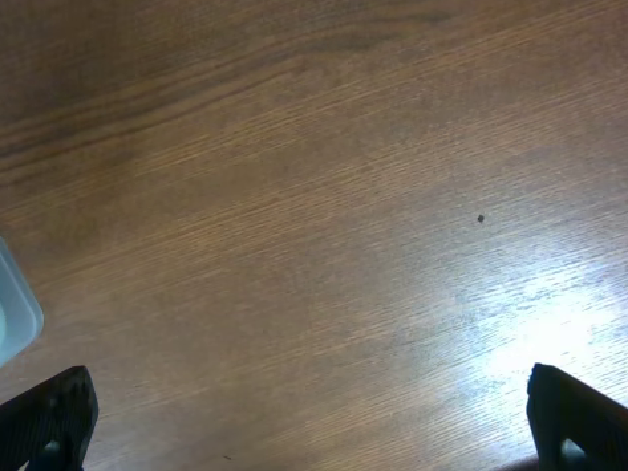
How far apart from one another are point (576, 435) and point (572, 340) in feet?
0.851

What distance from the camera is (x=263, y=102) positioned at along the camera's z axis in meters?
0.277

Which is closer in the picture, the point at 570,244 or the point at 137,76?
the point at 137,76

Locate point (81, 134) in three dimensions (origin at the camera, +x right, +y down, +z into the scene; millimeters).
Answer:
(-151, -66, 273)

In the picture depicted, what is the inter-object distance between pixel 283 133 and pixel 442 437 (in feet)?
0.776

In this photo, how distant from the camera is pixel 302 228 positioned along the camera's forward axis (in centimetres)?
28.6

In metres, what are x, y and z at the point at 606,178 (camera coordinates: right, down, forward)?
(0.195, -0.038, 0.291)

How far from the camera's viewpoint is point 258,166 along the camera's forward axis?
28.1 cm

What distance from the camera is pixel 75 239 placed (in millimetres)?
280

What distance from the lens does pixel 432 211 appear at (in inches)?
11.35

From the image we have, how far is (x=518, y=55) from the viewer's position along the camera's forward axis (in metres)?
0.281

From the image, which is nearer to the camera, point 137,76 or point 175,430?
point 137,76

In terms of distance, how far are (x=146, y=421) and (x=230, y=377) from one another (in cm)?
6.7

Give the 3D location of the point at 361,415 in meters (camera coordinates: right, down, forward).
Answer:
(0.033, 0.125, 0.300)

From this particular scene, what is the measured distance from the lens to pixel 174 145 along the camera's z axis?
277mm

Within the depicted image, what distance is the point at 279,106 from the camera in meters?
0.277

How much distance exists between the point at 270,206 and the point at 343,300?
8.0 centimetres

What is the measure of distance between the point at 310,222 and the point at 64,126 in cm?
17.1

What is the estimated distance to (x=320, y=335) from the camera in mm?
293

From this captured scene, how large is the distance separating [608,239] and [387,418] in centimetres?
19.4
